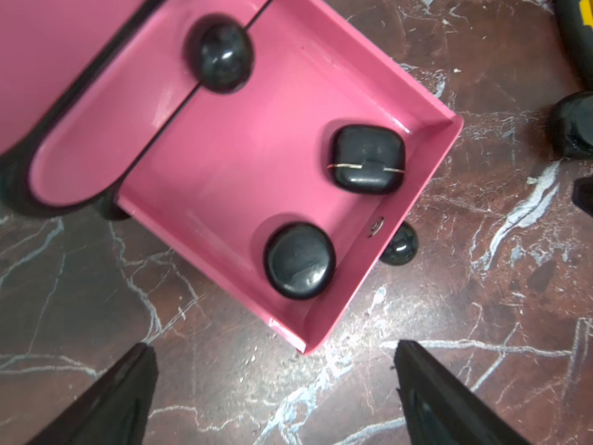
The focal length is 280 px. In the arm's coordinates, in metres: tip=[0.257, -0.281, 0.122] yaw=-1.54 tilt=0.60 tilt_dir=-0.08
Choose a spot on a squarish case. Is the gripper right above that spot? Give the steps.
Squarish case: at (368, 159)
Where the gripper would land: (266, 298)
Offset right in the image ≈ 0.069 m
Offset up in the image ≈ 0.083 m
Image right, in the arm's axes = (cos(yaw), sin(yaw)) = (cos(-1.54), sin(-1.54)) = (0.031, -1.000)
Image up, in the arm's axes = (-sin(yaw), cos(yaw)) = (1.000, 0.031)
Move = offset right × image right + offset up × image up = 0.069 × (0.031, -1.000) + 0.083 × (1.000, 0.031) = (0.085, -0.066) m
New position = tip + move = (0.257, -0.281) + (0.085, -0.066) = (0.342, -0.347) m
Distance to move = √(0.085² + (-0.066)²) = 0.108 m
Lined up (within 0.02 m)? 0.108 ≥ 0.02, so no
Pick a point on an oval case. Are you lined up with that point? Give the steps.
Oval case: at (299, 260)
Where the gripper would land: (266, 298)
Offset right in the image ≈ 0.022 m
Offset up in the image ≈ 0.022 m
Image right, in the arm's axes = (cos(yaw), sin(yaw)) = (cos(-1.54), sin(-1.54)) = (0.031, -1.000)
Image up, in the arm's axes = (-sin(yaw), cos(yaw)) = (1.000, 0.031)
Move = offset right × image right + offset up × image up = 0.022 × (0.031, -1.000) + 0.022 × (1.000, 0.031) = (0.023, -0.021) m
New position = tip + move = (0.257, -0.281) + (0.023, -0.021) = (0.280, -0.302) m
Distance to move = √(0.023² + (-0.021)²) = 0.031 m
Lined up (within 0.02 m)? 0.031 ≥ 0.02, so no
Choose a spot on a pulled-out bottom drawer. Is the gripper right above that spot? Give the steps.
Pulled-out bottom drawer: at (243, 163)
Where the gripper would land: (266, 298)
Offset right in the image ≈ -0.015 m
Offset up in the image ≈ 0.086 m
Image right, in the arm's axes = (cos(yaw), sin(yaw)) = (cos(-1.54), sin(-1.54)) = (0.031, -1.000)
Image up, in the arm's axes = (-sin(yaw), cos(yaw)) = (1.000, 0.031)
Move = offset right × image right + offset up × image up = -0.015 × (0.031, -1.000) + 0.086 × (1.000, 0.031) = (0.086, 0.018) m
New position = tip + move = (0.257, -0.281) + (0.086, 0.018) = (0.343, -0.263) m
Distance to move = √(0.086² + 0.018²) = 0.088 m
Lined up (within 0.02 m)? 0.088 ≥ 0.02, so no
